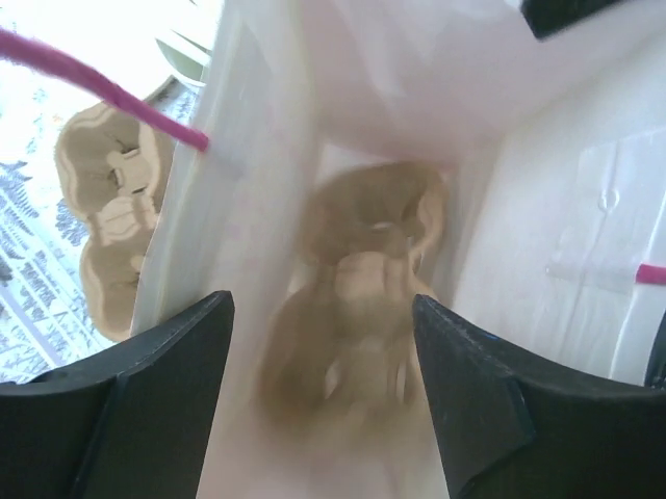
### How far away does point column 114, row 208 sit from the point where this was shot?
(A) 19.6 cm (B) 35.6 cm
B

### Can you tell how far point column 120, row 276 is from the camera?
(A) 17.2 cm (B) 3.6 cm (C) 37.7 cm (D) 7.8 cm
C

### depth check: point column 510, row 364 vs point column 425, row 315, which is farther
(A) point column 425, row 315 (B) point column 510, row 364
A

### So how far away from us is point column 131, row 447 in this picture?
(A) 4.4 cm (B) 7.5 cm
B

